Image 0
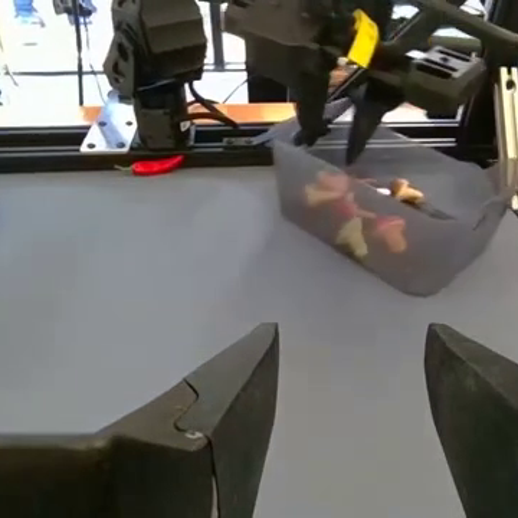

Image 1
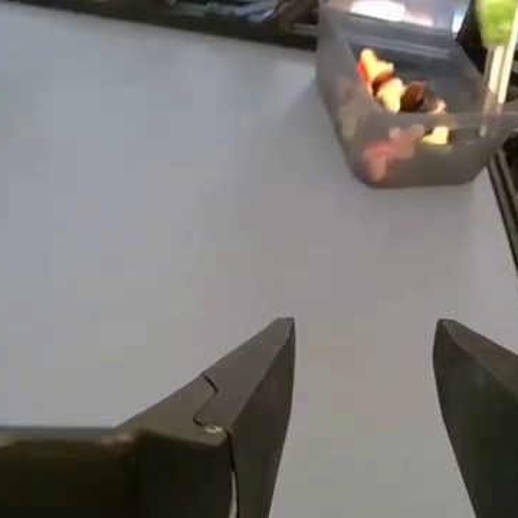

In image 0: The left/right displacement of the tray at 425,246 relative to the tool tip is 7.1 cm right.
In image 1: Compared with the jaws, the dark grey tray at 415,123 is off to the right.
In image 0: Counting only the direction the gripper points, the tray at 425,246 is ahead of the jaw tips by 22.5 cm.
